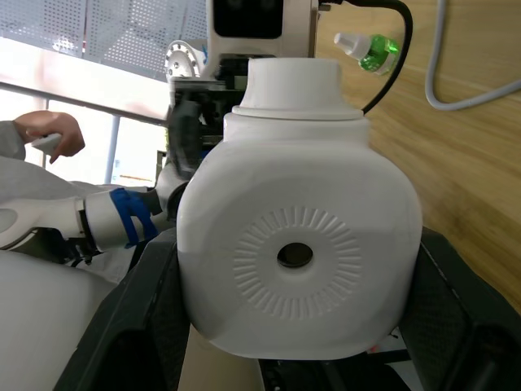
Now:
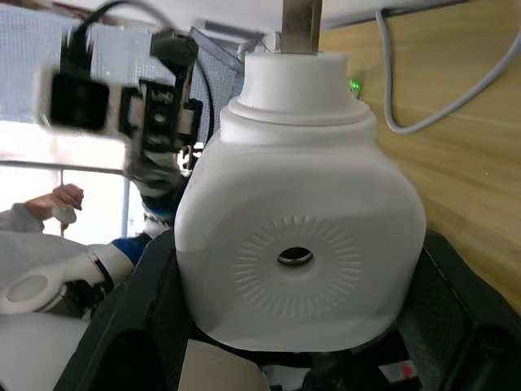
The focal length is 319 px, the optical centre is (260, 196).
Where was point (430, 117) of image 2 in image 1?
[481, 95]
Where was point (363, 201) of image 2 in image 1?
moved
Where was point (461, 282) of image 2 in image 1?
on the gripper
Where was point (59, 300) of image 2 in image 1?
[28, 240]
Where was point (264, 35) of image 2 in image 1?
out of view
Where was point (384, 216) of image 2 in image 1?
moved
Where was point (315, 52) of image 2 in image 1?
on the gripper
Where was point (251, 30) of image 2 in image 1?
out of view
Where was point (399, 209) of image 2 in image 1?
moved
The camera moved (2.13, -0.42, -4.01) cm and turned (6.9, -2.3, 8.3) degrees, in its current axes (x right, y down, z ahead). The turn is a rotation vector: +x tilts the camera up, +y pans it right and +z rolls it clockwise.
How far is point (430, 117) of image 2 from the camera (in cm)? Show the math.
Match in image 1: (481, 95)
Lens distortion: small
Without the rotation = (481, 95) rotated by (-6.9, 2.3, -8.3) degrees = (478, 103)
Disparity in x = 478 - 430 = 48 px
Pixels from centre = 478 - 260 = 218 px
Depth = (focal length · move right - pixels from centre · move ahead) / disparity = (319 · 2.13 - 218 · (-4.01)) / 48 = (679.47 - (-874.18)) / 48 = 1553.65 / 48 = 32.4 cm
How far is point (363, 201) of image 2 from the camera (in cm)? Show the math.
Match in image 1: it moved, so can't triangulate
Depth by eye ≈ 6.6 cm
